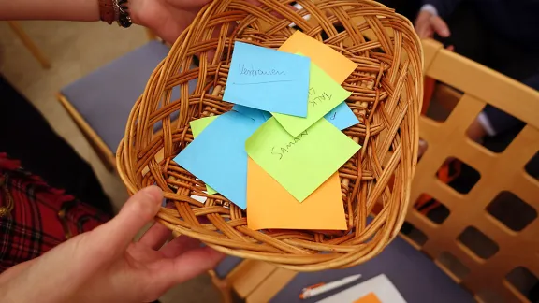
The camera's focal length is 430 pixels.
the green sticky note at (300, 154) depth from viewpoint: 37.9 cm
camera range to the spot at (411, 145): 33.7 cm
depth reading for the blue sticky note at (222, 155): 38.3 cm
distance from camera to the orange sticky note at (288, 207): 35.3 cm
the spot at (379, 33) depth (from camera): 40.3 cm
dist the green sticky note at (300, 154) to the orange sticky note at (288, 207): 5.1 cm
